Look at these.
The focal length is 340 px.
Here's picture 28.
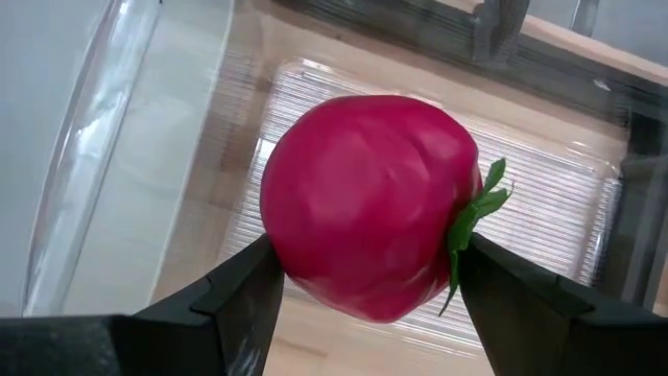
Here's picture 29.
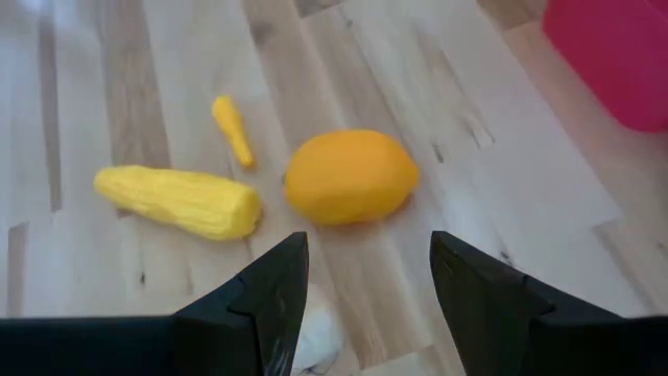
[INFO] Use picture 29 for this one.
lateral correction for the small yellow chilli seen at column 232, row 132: left
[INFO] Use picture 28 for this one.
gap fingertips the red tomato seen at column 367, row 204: 0.04 m
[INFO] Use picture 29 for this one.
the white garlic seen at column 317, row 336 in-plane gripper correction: 0.02 m left / 0.07 m down
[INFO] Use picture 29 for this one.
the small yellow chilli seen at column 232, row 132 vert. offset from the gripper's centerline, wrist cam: 0.01 m up
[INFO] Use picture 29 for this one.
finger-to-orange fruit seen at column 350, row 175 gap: 0.07 m
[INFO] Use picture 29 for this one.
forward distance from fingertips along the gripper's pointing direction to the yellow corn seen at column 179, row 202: 0.09 m
